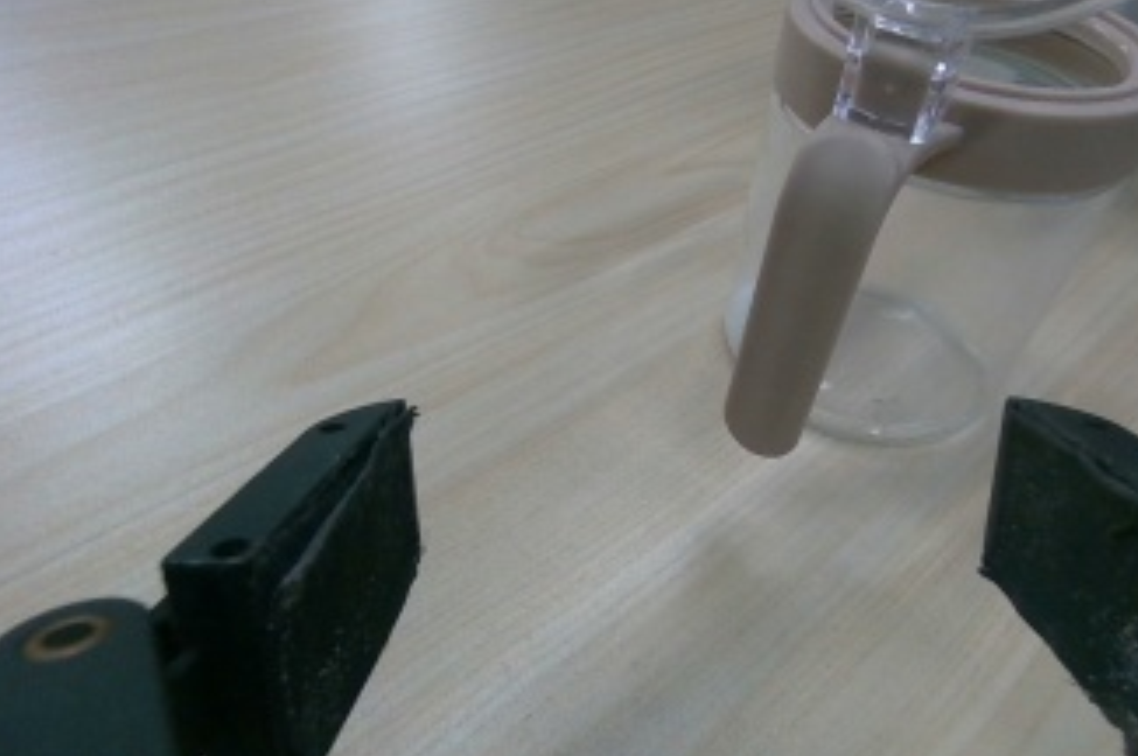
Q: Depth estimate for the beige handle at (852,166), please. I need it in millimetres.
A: The beige handle at (852,166) sits about 125 millimetres away.
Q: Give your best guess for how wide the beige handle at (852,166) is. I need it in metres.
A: Close to 0.018 metres.
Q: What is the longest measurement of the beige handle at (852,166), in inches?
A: About 2.6 inches, I think.
